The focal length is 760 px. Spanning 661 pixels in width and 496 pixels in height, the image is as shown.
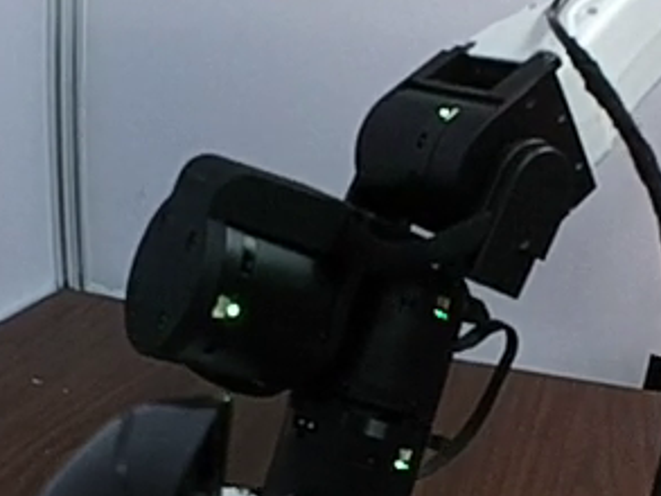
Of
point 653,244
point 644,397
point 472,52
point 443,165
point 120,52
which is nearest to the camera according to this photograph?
point 443,165

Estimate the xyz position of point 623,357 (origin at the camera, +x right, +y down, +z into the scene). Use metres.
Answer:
(0.315, 0.115, 0.768)

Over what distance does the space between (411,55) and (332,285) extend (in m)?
0.549

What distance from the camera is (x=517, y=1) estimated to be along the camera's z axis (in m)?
0.706

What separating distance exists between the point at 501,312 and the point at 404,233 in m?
0.559

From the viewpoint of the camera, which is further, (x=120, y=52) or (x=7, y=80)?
(x=120, y=52)

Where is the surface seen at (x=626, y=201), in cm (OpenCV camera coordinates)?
(29.8, -4.8, 72.7)

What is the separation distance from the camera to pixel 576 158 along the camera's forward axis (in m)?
0.275

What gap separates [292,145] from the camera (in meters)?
0.816

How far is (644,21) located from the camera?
0.293 metres

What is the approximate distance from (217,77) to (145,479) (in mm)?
788

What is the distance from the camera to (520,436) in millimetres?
606

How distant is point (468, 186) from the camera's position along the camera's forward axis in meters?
0.257

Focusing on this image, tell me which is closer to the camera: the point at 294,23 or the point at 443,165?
the point at 443,165

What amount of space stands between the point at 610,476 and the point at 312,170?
44.5cm

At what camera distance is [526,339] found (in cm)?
79.2

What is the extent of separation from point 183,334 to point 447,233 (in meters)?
0.095

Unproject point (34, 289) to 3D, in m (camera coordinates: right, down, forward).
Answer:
(-0.363, 0.049, 0.885)

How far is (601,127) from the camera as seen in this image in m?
0.284

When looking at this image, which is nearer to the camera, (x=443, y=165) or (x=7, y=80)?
(x=443, y=165)

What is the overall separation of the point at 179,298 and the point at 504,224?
0.359 feet

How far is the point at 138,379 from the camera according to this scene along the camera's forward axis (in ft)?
2.205

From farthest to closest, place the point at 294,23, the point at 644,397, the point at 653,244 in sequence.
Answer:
the point at 294,23
the point at 653,244
the point at 644,397
